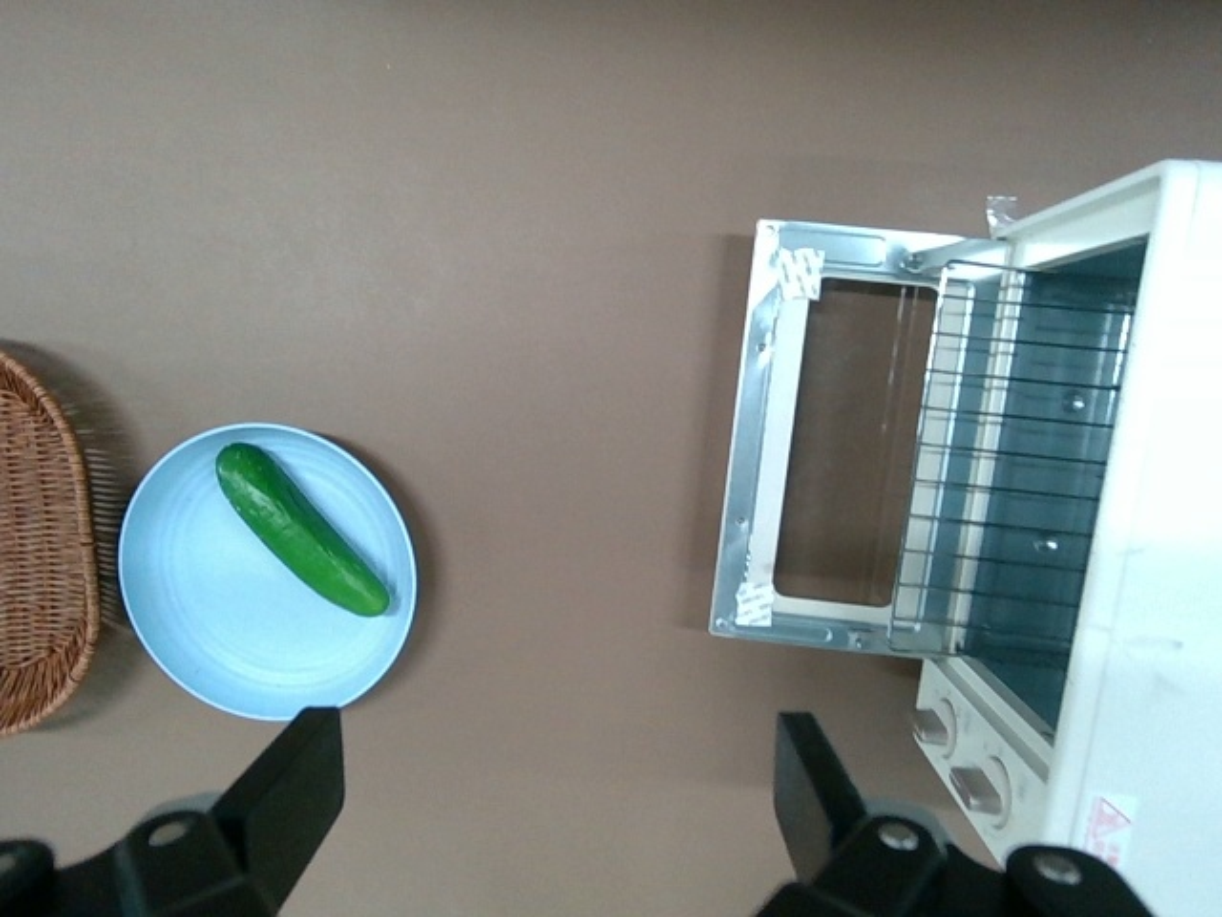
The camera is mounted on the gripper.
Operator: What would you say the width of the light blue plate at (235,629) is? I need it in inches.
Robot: 8.8in
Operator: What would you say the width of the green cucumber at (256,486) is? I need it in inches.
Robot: 1.6in
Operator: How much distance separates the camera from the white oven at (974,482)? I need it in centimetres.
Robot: 48.0cm
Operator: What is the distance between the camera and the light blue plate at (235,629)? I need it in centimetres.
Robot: 56.3cm
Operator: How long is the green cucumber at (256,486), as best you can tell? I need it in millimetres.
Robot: 158mm
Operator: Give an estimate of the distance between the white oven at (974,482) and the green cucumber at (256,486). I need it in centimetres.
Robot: 48.7cm
